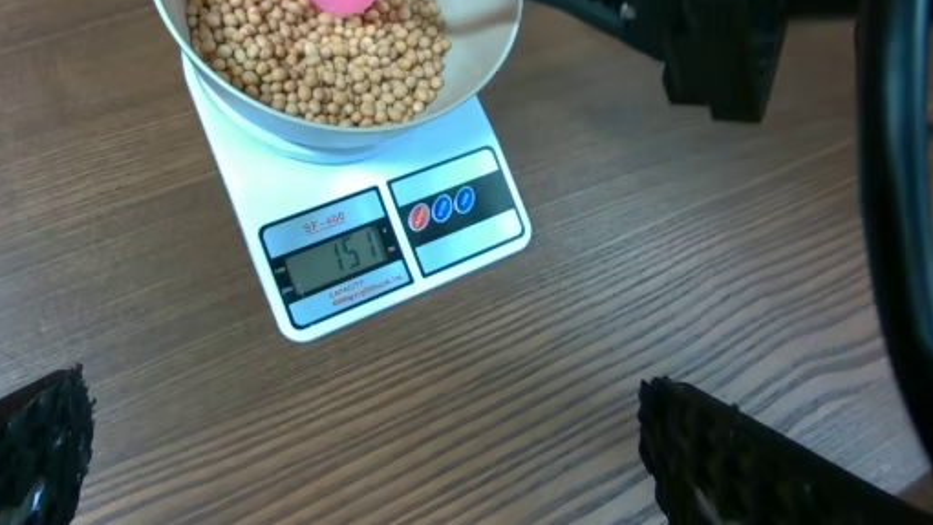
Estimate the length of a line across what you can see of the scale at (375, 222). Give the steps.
Physical size ≈ 14.8 cm
Opposite edges: (234, 204), (479, 108)
Size in pixels = √((479 - 234)² + (204 - 108)²) = 263 px
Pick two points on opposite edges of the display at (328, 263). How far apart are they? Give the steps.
Physical size ≈ 5.1 cm
Opposite edges: (292, 278), (382, 242)
Size in pixels = √((382 - 292)² + (278 - 242)²) = 97 px
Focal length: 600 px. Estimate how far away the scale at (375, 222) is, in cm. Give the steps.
Depth = focal length × physical size / size in pixels = 600 × 14.8 / 263 = 33.8 cm
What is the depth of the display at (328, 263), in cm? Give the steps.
Depth = focal length × physical size / size in pixels = 600 × 5.1 / 97 = 31.5 cm
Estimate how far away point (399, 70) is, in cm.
30.7
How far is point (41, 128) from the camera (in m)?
0.311
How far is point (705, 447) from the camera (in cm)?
8.2
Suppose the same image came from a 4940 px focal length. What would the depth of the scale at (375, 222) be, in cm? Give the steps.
Depth = focal length × physical size / size in pixels = 4940 × 14.8 / 263 = 278.0 cm
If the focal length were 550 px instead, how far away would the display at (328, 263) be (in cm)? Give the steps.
Depth = focal length × physical size / size in pixels = 550 × 5.1 / 97 = 28.9 cm
